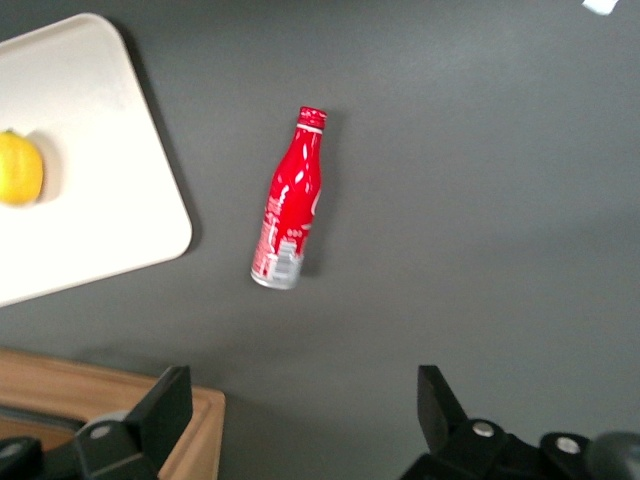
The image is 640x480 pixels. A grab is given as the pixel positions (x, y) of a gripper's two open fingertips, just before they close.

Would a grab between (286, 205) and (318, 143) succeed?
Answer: No

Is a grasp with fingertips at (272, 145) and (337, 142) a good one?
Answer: No

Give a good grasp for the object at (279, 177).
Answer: [[261, 189], [326, 206]]

